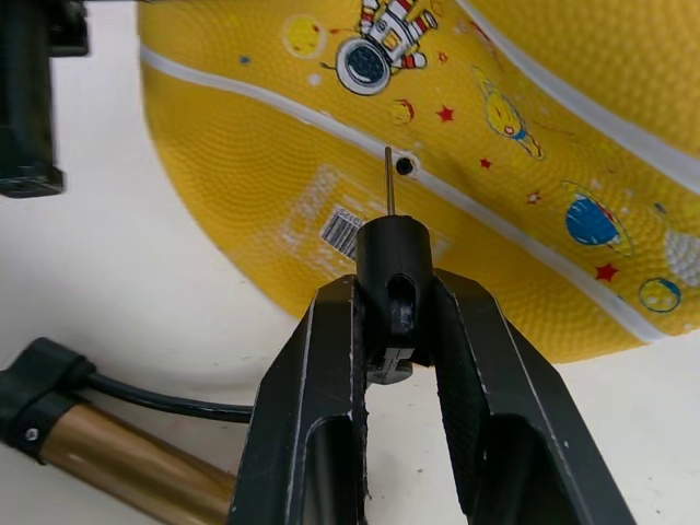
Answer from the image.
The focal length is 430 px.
**Can you tell how far the surface at column 606, row 491 is from the camera?
1: 2 inches
2: 4 inches**
1

**How much distance separates the camera from the surface at column 602, row 266?
1: 4 inches
2: 7 inches**
1

**Are the camera and the surface at column 319, row 270 separated by more than 3 inches?
1: No
2: Yes**
2

